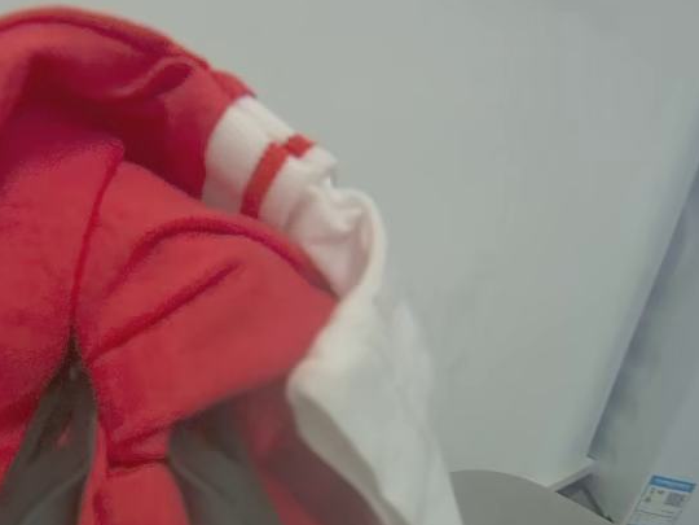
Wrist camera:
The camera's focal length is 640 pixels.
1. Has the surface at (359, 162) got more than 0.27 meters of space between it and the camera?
yes
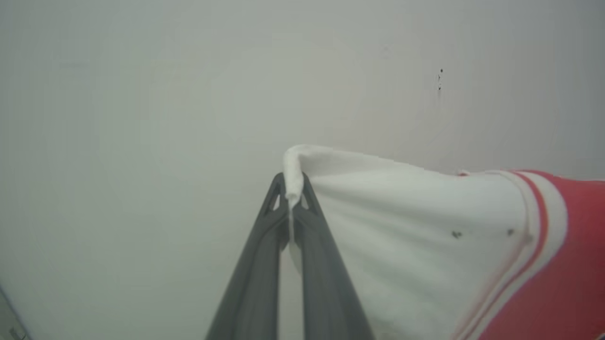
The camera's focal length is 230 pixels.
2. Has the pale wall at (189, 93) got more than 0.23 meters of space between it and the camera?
yes
